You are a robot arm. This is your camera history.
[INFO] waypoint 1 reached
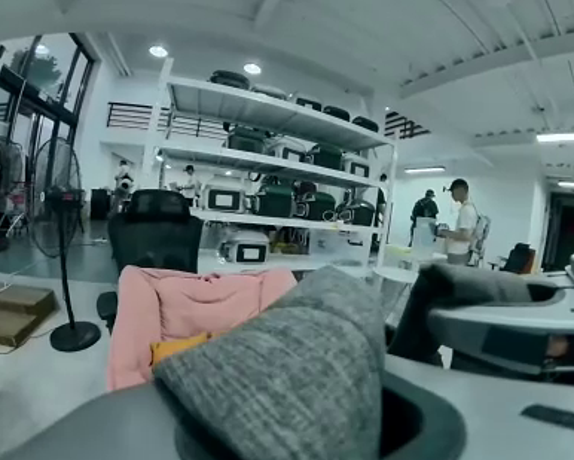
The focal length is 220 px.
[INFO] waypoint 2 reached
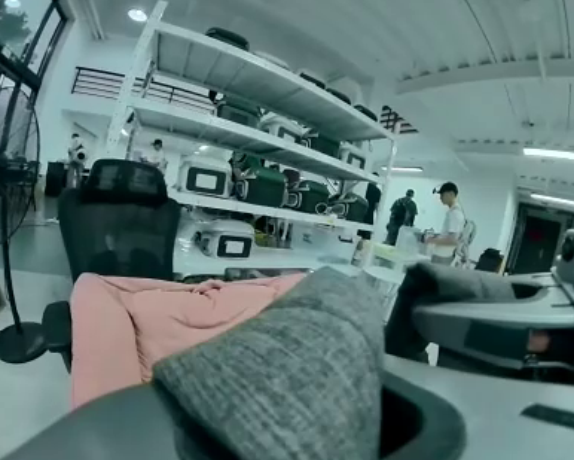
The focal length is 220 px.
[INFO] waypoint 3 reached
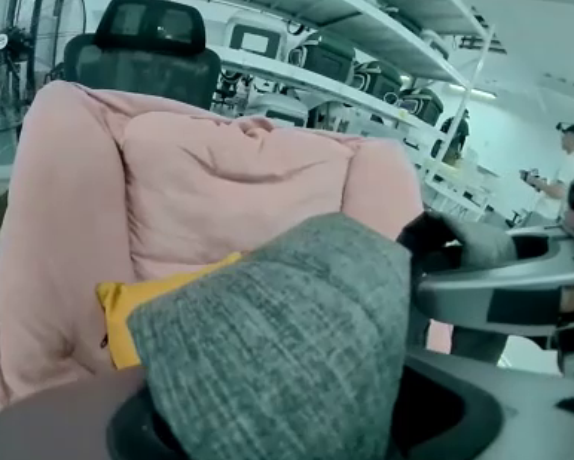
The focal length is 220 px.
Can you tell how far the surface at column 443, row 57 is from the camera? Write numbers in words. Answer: One hundred fifteen centimetres
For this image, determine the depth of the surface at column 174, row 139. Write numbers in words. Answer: Twenty-seven centimetres
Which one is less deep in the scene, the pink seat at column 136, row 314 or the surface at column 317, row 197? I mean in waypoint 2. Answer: The pink seat at column 136, row 314
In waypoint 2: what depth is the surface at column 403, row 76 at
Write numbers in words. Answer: Two hundred twenty-two centimetres
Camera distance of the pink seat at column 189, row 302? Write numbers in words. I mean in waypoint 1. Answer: Seventy-four centimetres
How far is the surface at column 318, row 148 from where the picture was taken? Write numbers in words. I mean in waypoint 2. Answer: One hundred sixty-seven centimetres
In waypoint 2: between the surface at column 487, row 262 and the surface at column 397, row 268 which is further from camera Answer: The surface at column 487, row 262
